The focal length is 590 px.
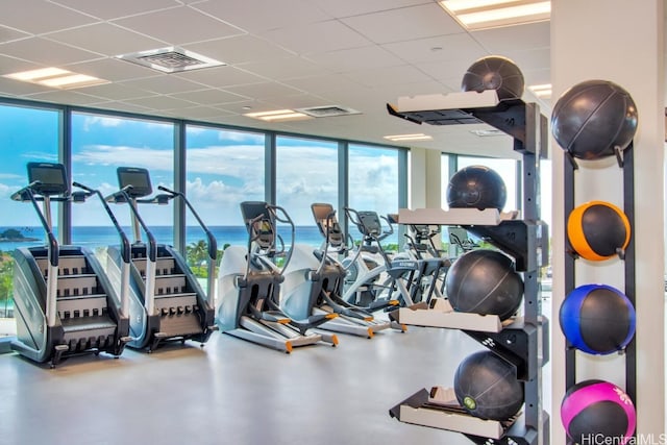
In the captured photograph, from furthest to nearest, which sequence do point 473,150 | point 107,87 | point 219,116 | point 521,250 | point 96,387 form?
point 473,150
point 219,116
point 107,87
point 96,387
point 521,250

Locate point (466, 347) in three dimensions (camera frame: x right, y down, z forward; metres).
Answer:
(1.54, 1.45, 6.85)

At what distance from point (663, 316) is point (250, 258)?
4910mm

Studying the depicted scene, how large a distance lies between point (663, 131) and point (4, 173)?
7061 mm

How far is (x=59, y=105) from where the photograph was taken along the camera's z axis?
7.43 metres

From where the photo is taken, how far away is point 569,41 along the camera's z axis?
3180 millimetres

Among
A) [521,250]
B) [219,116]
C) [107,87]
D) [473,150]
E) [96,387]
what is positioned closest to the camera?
[521,250]

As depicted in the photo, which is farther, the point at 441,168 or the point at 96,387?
the point at 441,168

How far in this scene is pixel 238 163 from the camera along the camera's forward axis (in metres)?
10.3

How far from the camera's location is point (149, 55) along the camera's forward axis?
5.33 metres

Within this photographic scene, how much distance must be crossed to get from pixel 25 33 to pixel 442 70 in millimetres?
3739

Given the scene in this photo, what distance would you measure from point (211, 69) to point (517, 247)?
398 centimetres

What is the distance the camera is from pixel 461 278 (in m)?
2.81

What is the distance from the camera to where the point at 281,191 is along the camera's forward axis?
10.2 metres

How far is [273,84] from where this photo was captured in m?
6.51

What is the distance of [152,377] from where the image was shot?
5.47m

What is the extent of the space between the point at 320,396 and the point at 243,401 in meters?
0.63

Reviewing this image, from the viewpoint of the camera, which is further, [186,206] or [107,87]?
[186,206]

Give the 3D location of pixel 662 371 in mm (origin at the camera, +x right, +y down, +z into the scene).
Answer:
(1664, 754, 2996)

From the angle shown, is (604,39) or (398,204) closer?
(604,39)

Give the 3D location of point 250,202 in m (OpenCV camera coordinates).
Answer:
(-0.98, -0.24, 7.03)

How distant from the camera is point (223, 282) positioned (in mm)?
7461

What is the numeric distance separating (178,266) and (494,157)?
8854 millimetres
